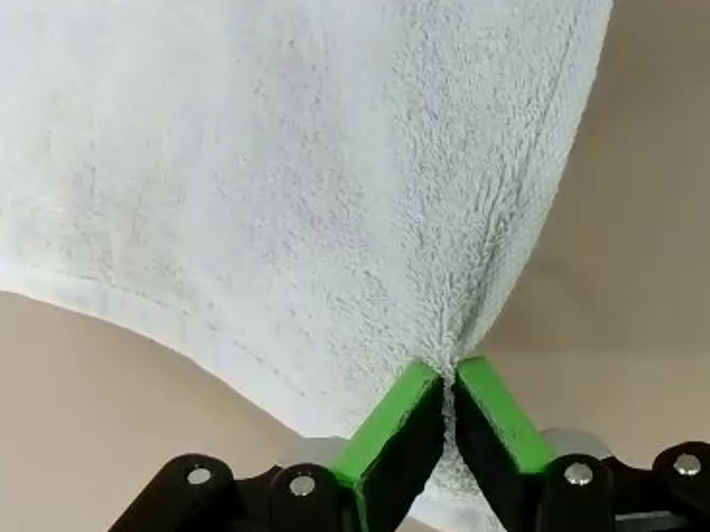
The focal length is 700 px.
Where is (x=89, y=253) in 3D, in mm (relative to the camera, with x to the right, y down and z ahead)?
(-127, -4, 319)

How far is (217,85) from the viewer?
0.890 ft

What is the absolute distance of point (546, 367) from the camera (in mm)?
278

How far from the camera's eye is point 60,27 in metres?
0.30

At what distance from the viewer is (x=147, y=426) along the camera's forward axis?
34.5 centimetres

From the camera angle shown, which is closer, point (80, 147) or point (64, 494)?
point (80, 147)

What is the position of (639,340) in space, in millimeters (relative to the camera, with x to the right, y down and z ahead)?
(113, 31, 264)

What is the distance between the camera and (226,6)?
0.26 m

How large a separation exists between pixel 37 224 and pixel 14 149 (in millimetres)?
39

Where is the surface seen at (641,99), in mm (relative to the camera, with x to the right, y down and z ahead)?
(105, -61, 239)

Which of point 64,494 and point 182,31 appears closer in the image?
point 182,31

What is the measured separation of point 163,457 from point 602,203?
0.25m

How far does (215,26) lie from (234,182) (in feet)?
0.21

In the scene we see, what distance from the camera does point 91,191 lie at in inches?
12.18

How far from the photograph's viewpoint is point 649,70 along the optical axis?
23.5 centimetres

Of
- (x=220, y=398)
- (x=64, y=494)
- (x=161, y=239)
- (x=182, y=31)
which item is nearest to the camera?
(x=182, y=31)

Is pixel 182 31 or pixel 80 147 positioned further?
pixel 80 147

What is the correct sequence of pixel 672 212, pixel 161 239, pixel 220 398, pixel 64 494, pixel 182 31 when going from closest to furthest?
pixel 672 212 → pixel 182 31 → pixel 161 239 → pixel 220 398 → pixel 64 494

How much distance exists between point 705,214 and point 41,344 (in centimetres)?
32.7

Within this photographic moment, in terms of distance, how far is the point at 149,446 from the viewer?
34.9 cm

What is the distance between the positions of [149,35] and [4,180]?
115mm

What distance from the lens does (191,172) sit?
0.940ft

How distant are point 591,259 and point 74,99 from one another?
0.780ft
